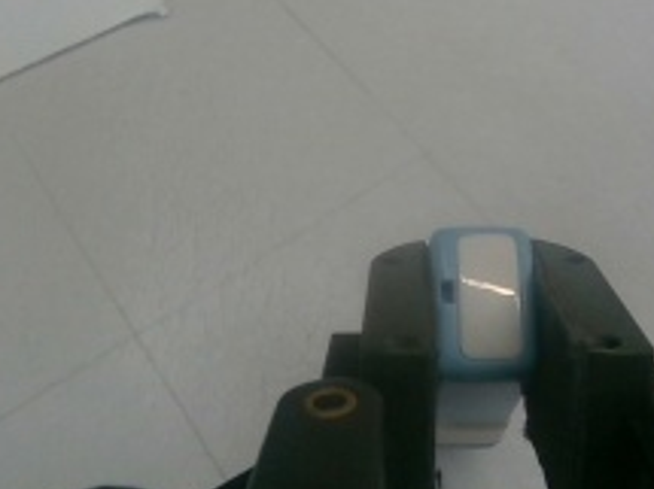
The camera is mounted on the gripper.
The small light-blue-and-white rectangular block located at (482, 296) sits 9.2 centimeters from the camera.
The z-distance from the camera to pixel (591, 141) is 19.0 centimeters.
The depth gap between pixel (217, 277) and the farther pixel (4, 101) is 3.4 centimeters.
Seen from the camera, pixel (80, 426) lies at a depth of 16.4 centimeters.
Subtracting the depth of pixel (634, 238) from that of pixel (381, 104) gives 2.8 centimeters.
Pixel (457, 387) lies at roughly 9.2 centimeters from the camera.
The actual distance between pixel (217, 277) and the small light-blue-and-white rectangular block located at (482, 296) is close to 10.1 centimeters.
